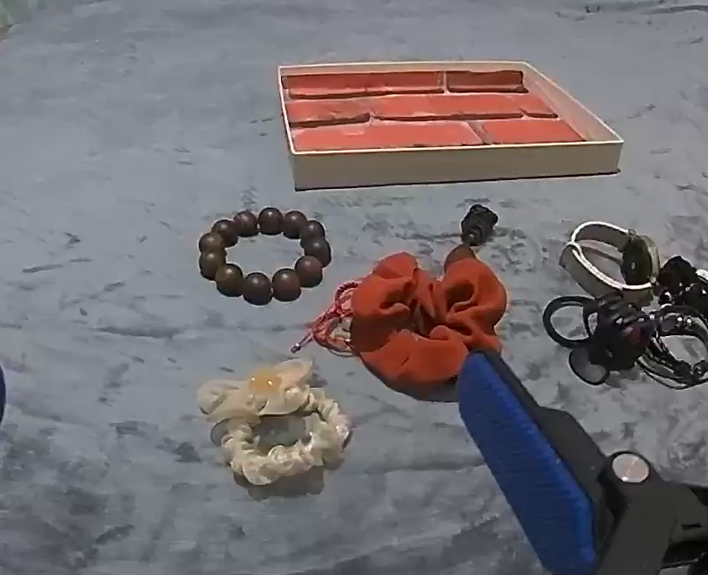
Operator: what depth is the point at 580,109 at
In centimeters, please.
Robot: ~55.7cm
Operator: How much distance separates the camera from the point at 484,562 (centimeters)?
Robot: ~22.9cm
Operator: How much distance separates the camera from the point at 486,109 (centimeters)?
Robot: ~61.1cm
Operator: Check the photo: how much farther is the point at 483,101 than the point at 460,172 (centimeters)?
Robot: ~15.5cm
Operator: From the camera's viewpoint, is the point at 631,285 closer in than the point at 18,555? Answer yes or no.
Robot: no
